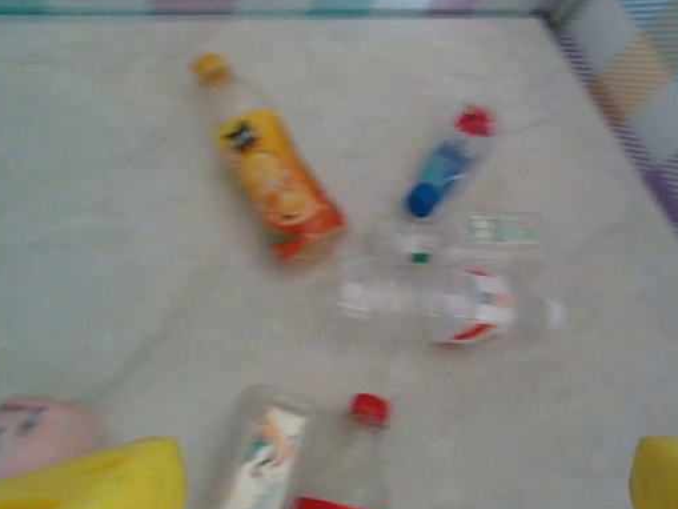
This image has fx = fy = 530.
Which side edge of the image is the pink bottle near (33, 432) not nearer to than the red cap near (368, 408), left or right?
(1) left
(2) right
2
If I crop a thin strip at a time from the right side, which of the pink bottle near (33, 432) or the red cap near (368, 408) stays in the picture longer?
(1) the red cap
(2) the pink bottle
2
A scanner reads this picture one horizontal line at a time, beginning with the top line. Which of the orange-capped bottle near (303, 219) or the pink bottle near (33, 432) does it reach first?
(1) the pink bottle
(2) the orange-capped bottle
2
